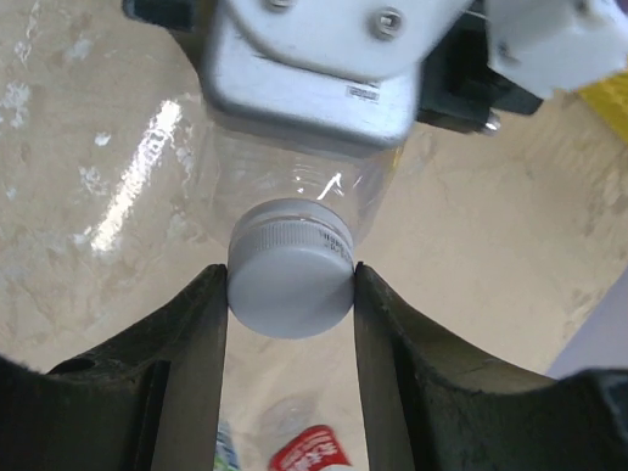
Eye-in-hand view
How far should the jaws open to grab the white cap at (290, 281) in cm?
About 3.7 cm, judging by the image.
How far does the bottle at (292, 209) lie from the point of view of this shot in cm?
Looks like 14.5 cm.
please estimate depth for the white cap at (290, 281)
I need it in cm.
Depth: 14.1 cm.
